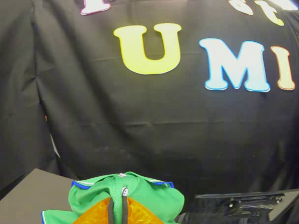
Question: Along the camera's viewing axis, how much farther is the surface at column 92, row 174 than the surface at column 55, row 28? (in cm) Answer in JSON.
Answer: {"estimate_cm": 26.7}

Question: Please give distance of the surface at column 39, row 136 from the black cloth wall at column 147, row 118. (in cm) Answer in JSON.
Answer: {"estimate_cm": 62.5}

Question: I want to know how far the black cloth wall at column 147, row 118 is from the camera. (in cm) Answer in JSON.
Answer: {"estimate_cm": 83.4}

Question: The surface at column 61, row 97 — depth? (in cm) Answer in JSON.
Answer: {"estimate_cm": 79.7}

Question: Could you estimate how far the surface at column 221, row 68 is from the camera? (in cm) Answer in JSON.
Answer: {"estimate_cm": 71.5}

